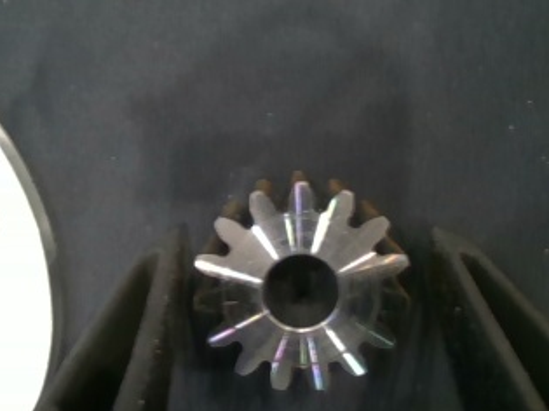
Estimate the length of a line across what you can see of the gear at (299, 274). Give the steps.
Physical size ≈ 3.9 cm
Endpoints: (278, 387), (314, 197)
Size in the image = sqrt((314 - 278)^2 + (387 - 197)^2) = 193 px
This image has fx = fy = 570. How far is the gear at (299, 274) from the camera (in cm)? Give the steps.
Distance from the camera = focal length * physical size / size in the image = 570 * 3.9 / 193 = 11.5 cm
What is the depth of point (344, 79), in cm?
12.2
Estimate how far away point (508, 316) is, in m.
0.10
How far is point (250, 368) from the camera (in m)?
0.12
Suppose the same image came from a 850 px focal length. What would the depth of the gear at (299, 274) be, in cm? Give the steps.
Distance from the camera = focal length * physical size / size in the image = 850 * 3.9 / 193 = 17.2 cm
